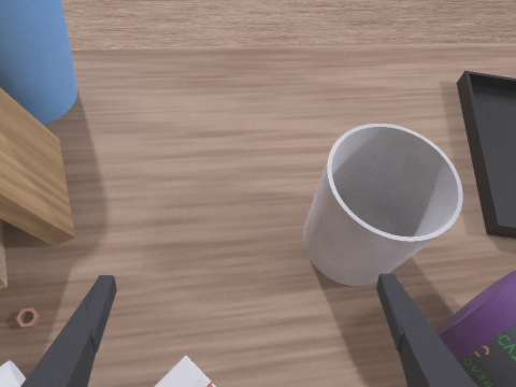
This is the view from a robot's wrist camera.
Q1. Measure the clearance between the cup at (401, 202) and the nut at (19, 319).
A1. 0.156 m

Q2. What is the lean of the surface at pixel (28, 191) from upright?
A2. 22°

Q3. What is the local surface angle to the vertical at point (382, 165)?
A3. 4°

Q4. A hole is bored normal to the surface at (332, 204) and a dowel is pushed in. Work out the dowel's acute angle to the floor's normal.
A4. 87°

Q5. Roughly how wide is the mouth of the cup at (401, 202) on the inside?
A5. 0.065 m

